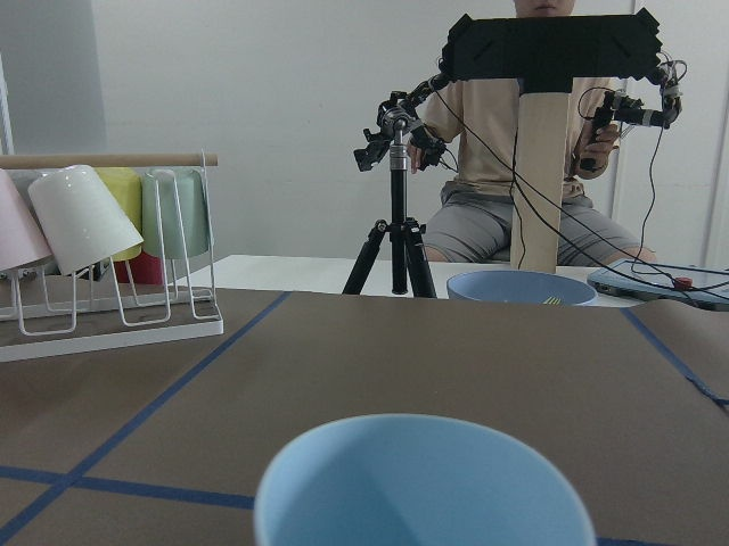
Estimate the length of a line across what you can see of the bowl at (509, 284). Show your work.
Real size: about 19.7 cm
Edge pixels: (447, 283), (593, 289)
Size in the image = sqrt((593 - 447)^2 + (289 - 283)^2) = 146 px
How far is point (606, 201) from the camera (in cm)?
241.3
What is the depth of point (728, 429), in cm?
35.0
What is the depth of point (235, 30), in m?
2.430
